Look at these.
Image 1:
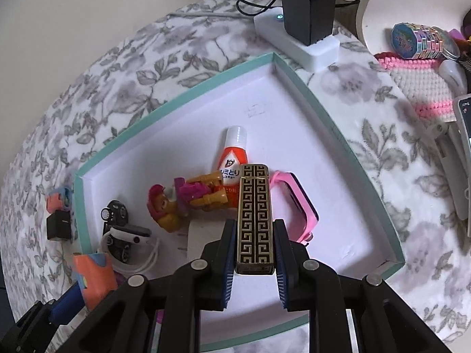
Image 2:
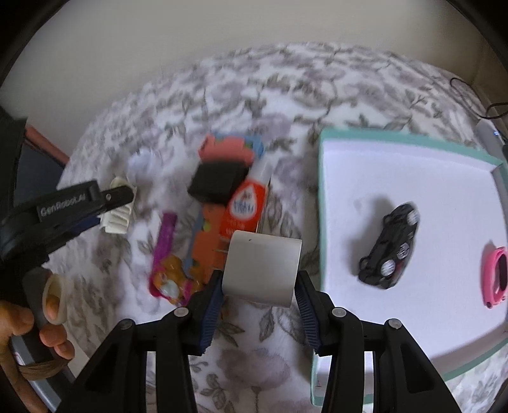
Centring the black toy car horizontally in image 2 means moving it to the left.
